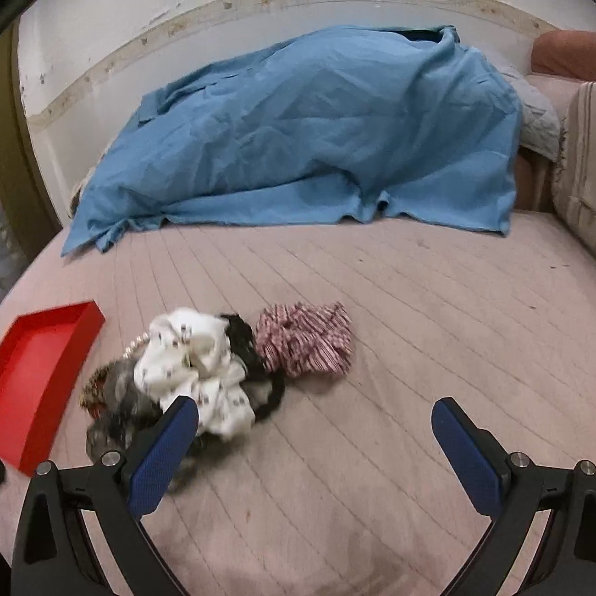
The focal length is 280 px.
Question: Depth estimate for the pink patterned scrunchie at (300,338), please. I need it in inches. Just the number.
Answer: 8.3

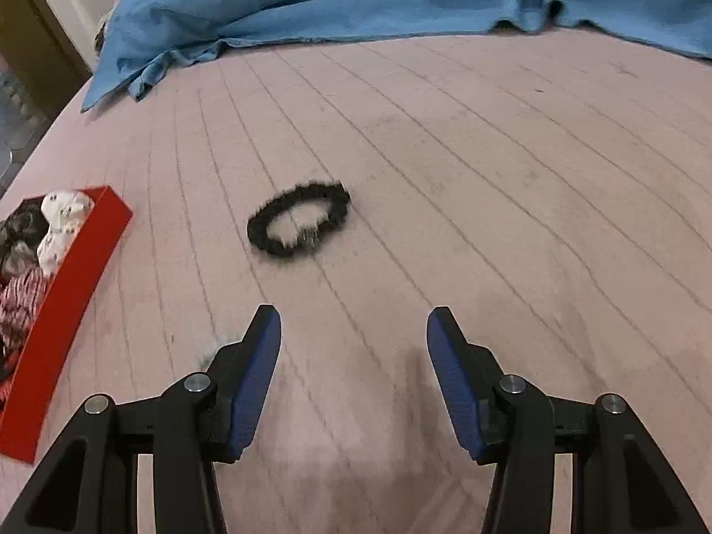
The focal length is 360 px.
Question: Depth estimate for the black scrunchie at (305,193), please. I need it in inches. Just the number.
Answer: 8.3

